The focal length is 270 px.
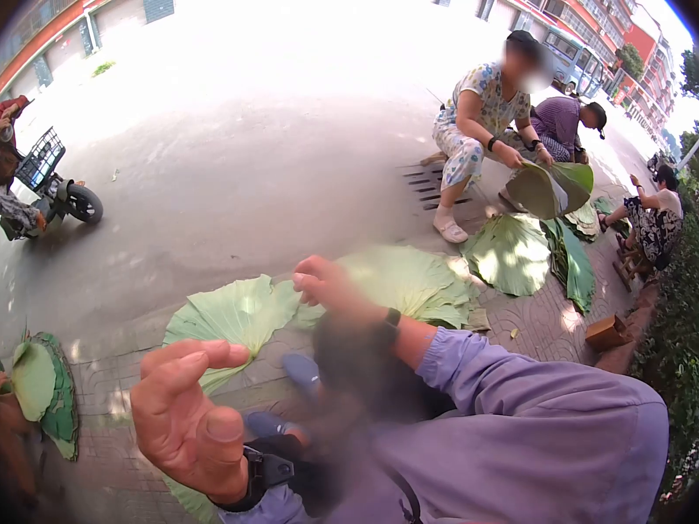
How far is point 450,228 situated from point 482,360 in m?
0.905

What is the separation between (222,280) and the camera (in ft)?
3.353

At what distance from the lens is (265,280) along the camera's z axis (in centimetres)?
99.3

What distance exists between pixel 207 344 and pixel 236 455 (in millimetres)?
68

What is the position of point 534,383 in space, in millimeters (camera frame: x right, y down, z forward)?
(207, 136, 226)

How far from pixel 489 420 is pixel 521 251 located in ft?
3.900

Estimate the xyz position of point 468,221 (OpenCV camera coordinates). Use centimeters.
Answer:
(62.2, -21.4, 130.0)

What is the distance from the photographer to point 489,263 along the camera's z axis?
1.093 m

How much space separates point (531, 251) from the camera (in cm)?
116.4

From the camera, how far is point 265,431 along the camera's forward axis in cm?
66.8

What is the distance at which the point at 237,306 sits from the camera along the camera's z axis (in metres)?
0.924

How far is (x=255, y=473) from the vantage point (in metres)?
0.187

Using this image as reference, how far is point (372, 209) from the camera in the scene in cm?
130.4

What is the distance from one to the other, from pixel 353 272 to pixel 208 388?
0.657 m

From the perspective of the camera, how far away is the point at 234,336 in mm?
860

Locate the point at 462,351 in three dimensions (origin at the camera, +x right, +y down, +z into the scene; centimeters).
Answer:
(16.8, 13.4, 36.1)
